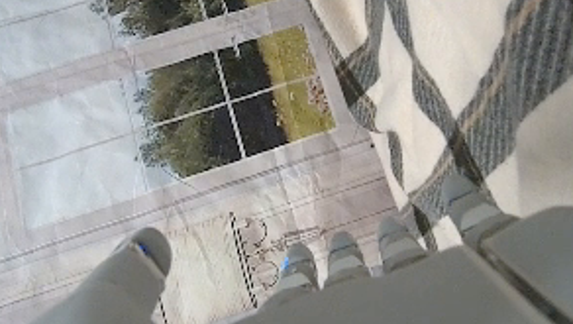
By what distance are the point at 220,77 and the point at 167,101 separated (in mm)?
76

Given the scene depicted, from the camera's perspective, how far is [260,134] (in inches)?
22.55

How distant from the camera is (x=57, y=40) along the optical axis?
23.64 inches

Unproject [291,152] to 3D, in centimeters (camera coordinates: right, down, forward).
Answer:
(0.6, -1.1, 56.6)

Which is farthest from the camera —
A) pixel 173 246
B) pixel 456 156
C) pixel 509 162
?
pixel 173 246

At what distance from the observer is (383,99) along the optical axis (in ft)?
1.401

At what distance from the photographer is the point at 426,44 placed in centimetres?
28.7

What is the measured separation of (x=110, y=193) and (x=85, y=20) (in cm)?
23.0

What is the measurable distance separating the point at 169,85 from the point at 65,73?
143mm

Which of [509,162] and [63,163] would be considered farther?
[63,163]

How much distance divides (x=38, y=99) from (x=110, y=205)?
171 mm

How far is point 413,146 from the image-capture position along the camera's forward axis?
1.263 feet

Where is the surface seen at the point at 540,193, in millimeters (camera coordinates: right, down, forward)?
(117, 14, 203)

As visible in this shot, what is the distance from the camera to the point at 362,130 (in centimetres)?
56.5

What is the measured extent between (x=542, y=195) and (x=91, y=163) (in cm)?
51.7

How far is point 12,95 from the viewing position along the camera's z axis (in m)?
0.584

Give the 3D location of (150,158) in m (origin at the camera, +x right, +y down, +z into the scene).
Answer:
(-0.178, -0.004, 0.564)

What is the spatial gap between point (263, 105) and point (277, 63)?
5.7cm

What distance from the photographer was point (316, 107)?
577 mm

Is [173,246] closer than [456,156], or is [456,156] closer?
[456,156]

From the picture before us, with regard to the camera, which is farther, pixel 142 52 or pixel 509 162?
pixel 142 52

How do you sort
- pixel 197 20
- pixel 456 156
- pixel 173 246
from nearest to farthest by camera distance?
pixel 456 156, pixel 173 246, pixel 197 20

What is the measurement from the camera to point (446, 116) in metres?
0.298
